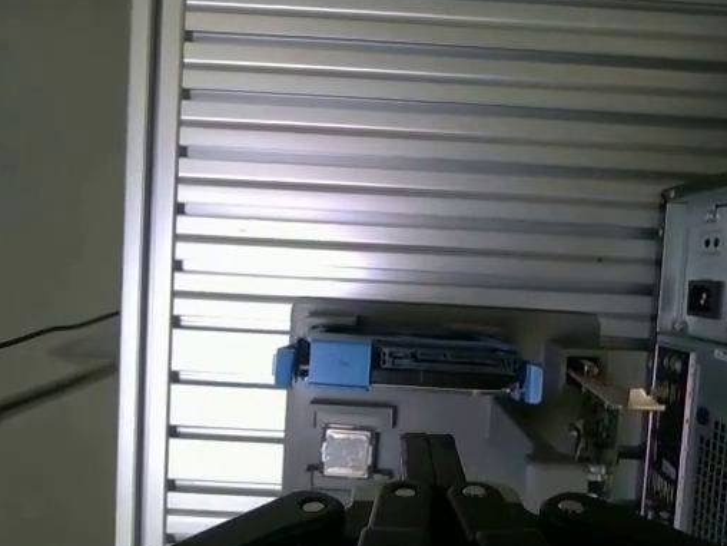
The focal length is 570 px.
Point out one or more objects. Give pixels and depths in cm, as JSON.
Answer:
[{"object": "slatted table", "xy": [471, 119], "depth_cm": 39.5}]

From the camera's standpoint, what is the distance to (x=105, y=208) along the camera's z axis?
1.216m

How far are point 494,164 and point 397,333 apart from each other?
0.447ft

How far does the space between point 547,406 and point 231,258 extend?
24.5 centimetres

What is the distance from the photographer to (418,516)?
10.7cm

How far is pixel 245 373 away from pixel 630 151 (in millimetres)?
313

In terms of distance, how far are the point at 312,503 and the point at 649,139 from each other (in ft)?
1.231

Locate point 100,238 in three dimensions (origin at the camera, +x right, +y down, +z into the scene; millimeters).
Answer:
(-554, -72, 1217)

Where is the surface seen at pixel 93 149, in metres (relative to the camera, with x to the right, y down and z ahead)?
(-0.566, -0.258, 1.217)

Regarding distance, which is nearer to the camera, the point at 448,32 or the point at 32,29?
the point at 448,32

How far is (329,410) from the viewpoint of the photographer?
0.384 metres

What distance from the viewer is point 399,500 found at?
0.115 m

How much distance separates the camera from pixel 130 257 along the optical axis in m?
0.403

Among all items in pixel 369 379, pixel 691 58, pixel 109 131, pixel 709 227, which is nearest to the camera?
pixel 369 379

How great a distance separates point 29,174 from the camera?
3.999ft

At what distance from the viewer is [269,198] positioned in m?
0.400

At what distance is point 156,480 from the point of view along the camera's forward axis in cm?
40.4

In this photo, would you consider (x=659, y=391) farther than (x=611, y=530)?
Yes
